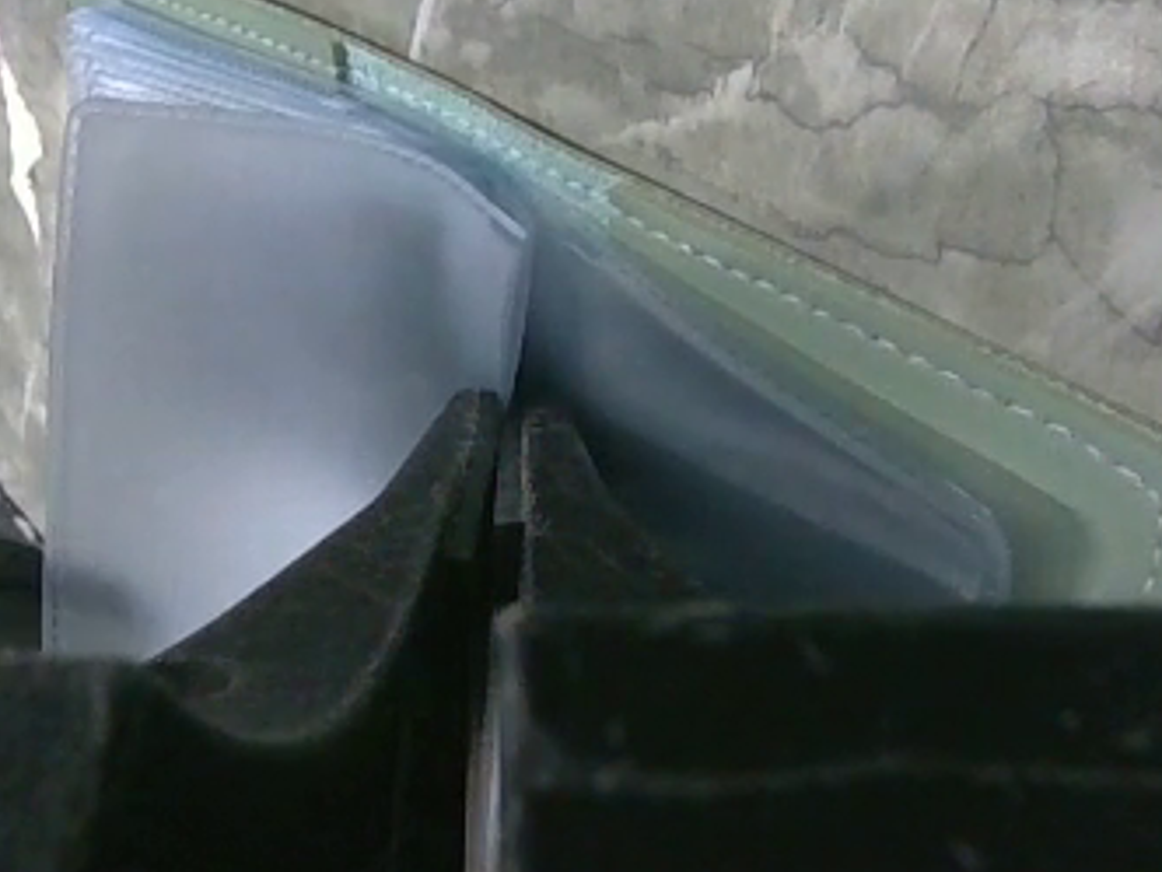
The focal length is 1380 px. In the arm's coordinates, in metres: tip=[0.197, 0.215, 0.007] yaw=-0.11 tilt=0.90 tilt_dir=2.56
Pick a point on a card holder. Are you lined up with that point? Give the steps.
Card holder: pixel (929, 369)
Going straight down, the gripper lands at: (558, 395)
Error right in the picture ~ 0.044 m
Error up in the picture ~ 0.026 m
Picture right, in the arm's axes = (cos(yaw), sin(yaw)) = (cos(-0.11), sin(-0.11)) = (0.994, -0.110)
Picture up, in the arm's axes = (-sin(yaw), cos(yaw)) = (0.110, 0.994)
Move = error right * picture right + error up * picture up = 0.044 * (0.994, -0.110) + 0.026 * (0.110, 0.994) = (0.047, 0.021) m
New position = tip + move = (0.197, 0.215) + (0.047, 0.021) = (0.244, 0.236) m
Distance to move = sqrt(0.047**2 + 0.021**2) = 0.051 m
Lined up (within 0.02 m)? 0.051 >= 0.02, so no
